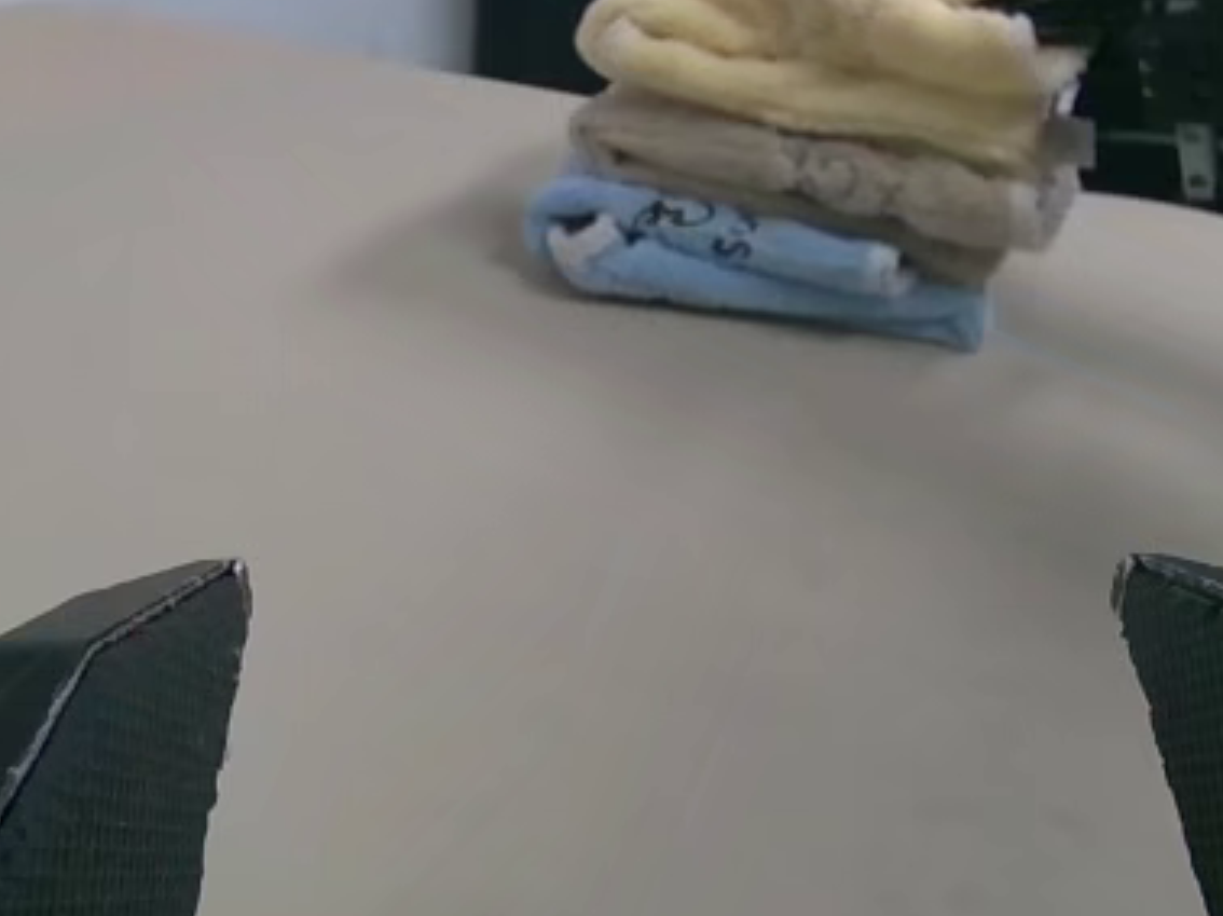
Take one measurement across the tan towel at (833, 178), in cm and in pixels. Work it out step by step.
Actual size ≈ 17.0 cm
Endpoints: (572, 133), (1063, 218)
Size in the image = √((1063 - 572)² + (218 - 133)²) = 498 px
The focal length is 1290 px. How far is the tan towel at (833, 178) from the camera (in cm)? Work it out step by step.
Distance from the camera = focal length · actual size / size in the image = 1290 · 17.0 / 498 = 44.0 cm
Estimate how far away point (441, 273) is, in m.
0.458
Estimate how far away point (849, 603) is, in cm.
29.1
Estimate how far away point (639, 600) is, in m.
0.284
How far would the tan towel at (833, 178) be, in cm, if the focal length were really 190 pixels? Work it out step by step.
Distance from the camera = focal length · actual size / size in the image = 190 · 17.0 / 498 = 6.5 cm
